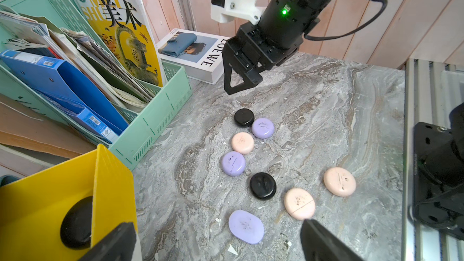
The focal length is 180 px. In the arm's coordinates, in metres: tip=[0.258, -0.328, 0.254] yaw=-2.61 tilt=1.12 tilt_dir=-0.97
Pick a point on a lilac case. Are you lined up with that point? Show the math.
Lilac case: pixel (245, 226)
Going straight down, the gripper lands at: (241, 255)
Error right in the picture ≈ 0.010 m
Error up in the picture ≈ 0.036 m
Picture right, in the arm's axes = (cos(yaw), sin(yaw)) = (cos(-2.61), sin(-2.61)) = (-0.862, -0.507)
Picture up, in the arm's axes = (-sin(yaw), cos(yaw)) = (0.507, -0.862)
Move = error right * picture right + error up * picture up = 0.010 * (-0.862, -0.507) + 0.036 * (0.507, -0.862) = (0.010, -0.036) m
Target = tip + move = (0.258, -0.328) + (0.010, -0.036) = (0.268, -0.364) m
Length of the move = sqrt(0.010^2 + (-0.036)^2) = 0.037 m
Lined up (within 0.02 m)? 0.037 >= 0.02, so no
